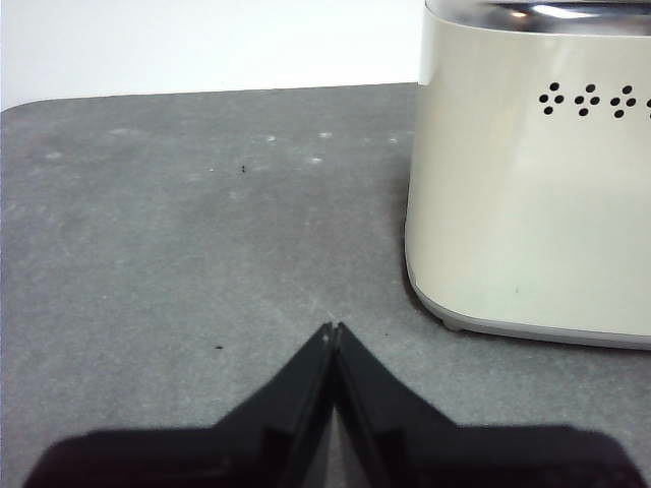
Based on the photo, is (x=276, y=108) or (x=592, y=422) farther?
(x=276, y=108)

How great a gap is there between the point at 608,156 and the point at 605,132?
0.035ft

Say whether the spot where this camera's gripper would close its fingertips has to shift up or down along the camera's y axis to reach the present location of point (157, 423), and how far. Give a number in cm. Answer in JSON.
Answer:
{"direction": "down", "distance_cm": 6.2}

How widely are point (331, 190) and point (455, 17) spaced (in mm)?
248

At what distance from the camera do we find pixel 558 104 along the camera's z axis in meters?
0.183

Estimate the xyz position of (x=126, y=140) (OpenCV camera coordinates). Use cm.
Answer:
(-24.0, -12.1, 54.0)

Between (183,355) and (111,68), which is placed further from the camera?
(111,68)

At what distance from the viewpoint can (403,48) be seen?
0.694 meters

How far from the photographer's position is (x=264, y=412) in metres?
0.084

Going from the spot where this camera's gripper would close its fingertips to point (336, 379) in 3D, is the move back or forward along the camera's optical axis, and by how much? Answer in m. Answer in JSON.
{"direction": "back", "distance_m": 0.019}

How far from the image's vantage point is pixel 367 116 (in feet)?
1.939

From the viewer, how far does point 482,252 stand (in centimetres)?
23.1

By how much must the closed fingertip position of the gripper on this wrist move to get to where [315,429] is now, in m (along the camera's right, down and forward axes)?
(-0.003, 0.011, -0.037)

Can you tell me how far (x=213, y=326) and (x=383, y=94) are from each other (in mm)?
488

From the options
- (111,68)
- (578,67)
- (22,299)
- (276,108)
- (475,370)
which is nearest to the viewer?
(578,67)

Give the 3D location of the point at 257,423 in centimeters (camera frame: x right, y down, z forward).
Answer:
(-1.3, 3.1, 8.0)

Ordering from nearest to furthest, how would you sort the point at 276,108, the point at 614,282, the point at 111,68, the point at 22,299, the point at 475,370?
the point at 614,282 < the point at 475,370 < the point at 22,299 < the point at 276,108 < the point at 111,68

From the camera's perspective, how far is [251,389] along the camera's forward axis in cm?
24.6

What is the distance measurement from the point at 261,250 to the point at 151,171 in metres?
0.192

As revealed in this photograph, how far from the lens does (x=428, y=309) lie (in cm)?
27.7

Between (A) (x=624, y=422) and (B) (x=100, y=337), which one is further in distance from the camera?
(B) (x=100, y=337)

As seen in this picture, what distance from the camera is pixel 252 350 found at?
0.269 metres

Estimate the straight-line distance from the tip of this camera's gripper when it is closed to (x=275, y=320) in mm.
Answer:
162

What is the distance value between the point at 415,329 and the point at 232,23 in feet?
1.813

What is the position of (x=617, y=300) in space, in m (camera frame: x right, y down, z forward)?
(0.141, 0.028, 0.230)

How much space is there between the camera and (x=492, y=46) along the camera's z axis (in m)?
0.181

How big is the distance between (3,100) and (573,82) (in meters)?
0.772
